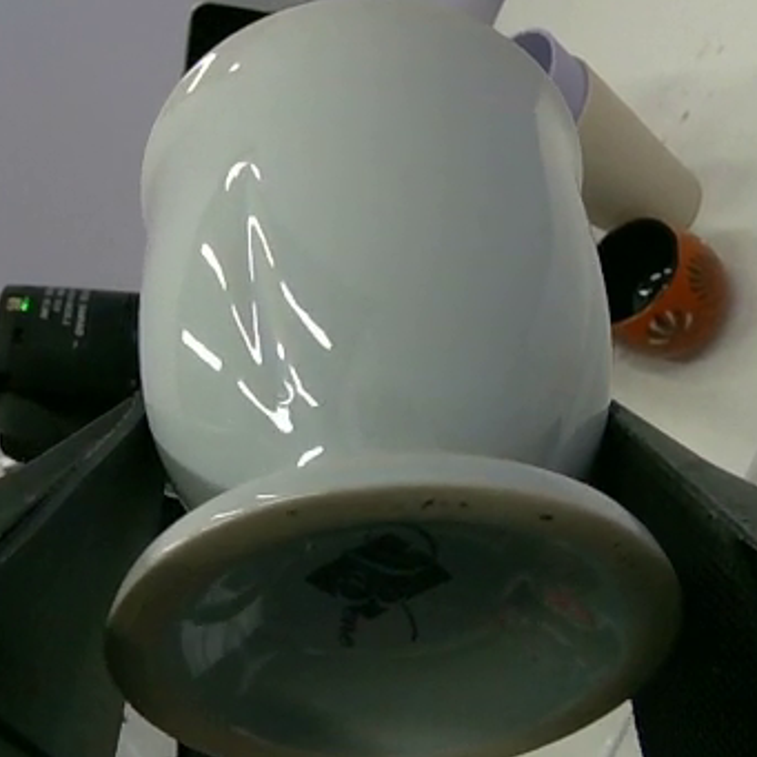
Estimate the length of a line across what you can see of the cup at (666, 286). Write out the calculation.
True span ≈ 8.3 cm
Endpoints: (654, 221), (681, 358)
Apparent span = sqrt((681 - 654)^2 + (358 - 221)^2) = 140 px
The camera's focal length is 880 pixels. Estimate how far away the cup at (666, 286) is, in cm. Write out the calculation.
Distance from the camera = focal length * true span / apparent span = 880 * 8.3 / 140 = 52.2 cm
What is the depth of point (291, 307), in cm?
11.1
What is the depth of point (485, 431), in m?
0.106
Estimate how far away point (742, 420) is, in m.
0.481
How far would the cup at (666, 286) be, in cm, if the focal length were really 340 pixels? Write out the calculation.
Distance from the camera = focal length * true span / apparent span = 340 * 8.3 / 140 = 20.2 cm
